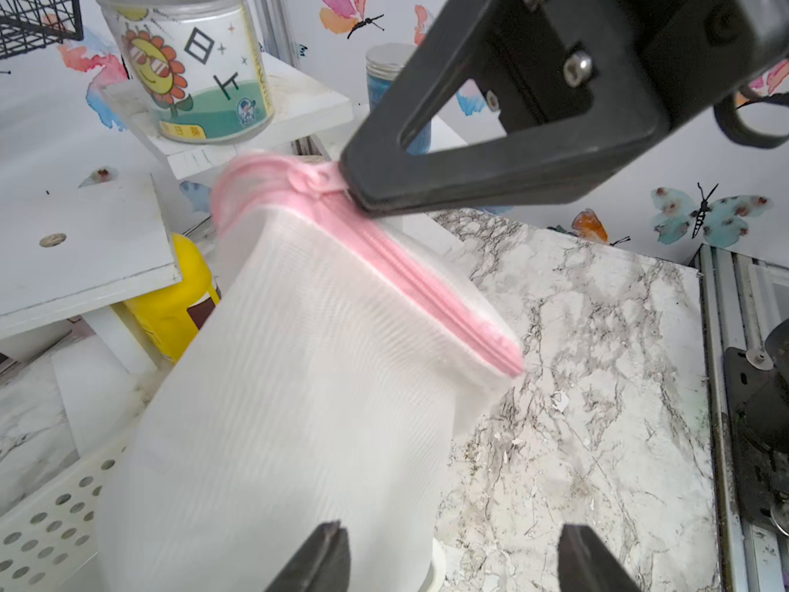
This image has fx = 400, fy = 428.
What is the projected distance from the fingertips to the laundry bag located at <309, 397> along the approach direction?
Measured along the approach axis, the fingertips are short of the laundry bag located at <309, 397> by 1.0 in.
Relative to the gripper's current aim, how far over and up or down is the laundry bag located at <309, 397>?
Depth aside, aligning with the laundry bag located at <309, 397> needs a move of 1.5 in to the left and 0.8 in up.
